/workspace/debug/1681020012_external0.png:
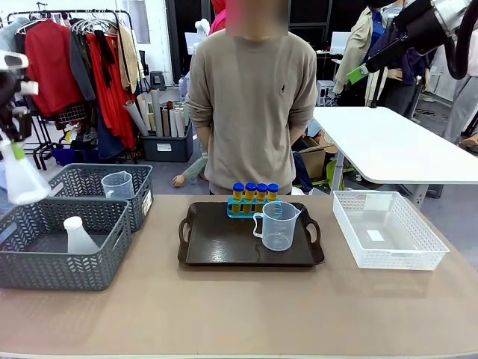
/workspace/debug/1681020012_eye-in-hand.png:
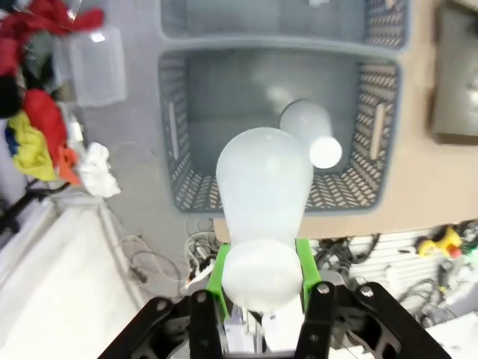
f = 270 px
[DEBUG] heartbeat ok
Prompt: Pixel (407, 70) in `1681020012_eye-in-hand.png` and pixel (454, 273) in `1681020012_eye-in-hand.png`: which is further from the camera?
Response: Pixel (454, 273) in `1681020012_eye-in-hand.png`.

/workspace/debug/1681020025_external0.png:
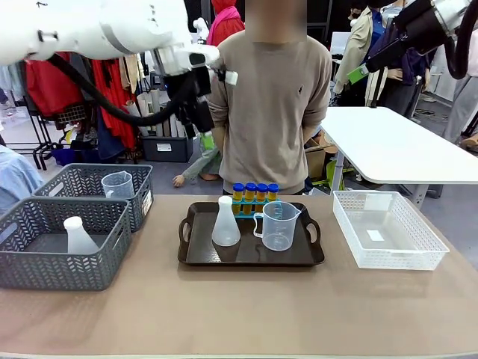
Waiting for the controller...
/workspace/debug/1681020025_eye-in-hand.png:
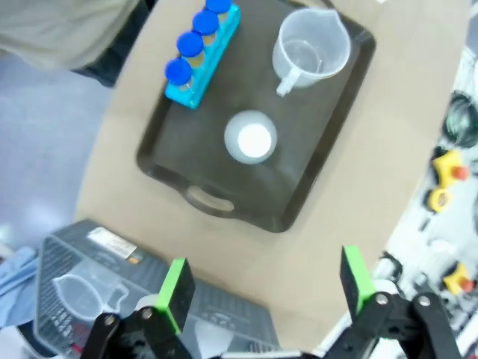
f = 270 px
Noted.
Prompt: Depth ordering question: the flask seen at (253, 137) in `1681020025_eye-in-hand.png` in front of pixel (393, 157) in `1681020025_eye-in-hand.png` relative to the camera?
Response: Yes.

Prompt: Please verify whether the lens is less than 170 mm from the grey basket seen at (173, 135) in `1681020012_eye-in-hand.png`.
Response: No.

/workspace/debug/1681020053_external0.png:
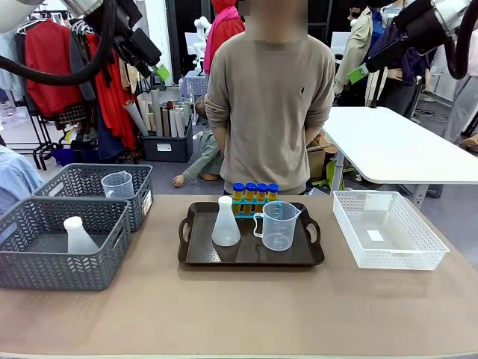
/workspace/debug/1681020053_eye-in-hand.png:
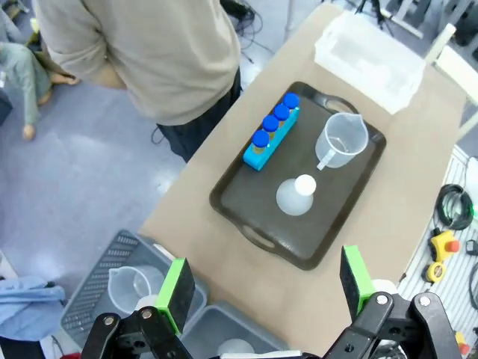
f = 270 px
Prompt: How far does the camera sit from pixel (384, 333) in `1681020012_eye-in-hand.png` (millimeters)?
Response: 78 mm.

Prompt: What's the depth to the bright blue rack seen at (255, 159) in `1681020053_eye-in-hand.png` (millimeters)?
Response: 581 mm.

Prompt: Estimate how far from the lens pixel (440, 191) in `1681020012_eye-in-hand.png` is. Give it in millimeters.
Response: 498 mm.

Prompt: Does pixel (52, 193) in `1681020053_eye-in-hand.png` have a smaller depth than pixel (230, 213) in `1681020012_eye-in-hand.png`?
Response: No.

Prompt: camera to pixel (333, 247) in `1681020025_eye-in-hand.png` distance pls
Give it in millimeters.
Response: 490 mm.

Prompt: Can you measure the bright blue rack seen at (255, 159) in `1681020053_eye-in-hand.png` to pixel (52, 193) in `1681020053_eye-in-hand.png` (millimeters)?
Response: 1729 mm.

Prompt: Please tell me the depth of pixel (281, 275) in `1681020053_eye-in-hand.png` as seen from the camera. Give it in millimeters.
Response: 583 mm.

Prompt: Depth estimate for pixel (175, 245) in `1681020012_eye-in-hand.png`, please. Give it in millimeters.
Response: 1666 mm.

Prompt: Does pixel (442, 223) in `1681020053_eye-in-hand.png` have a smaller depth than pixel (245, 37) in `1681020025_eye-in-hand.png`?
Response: No.

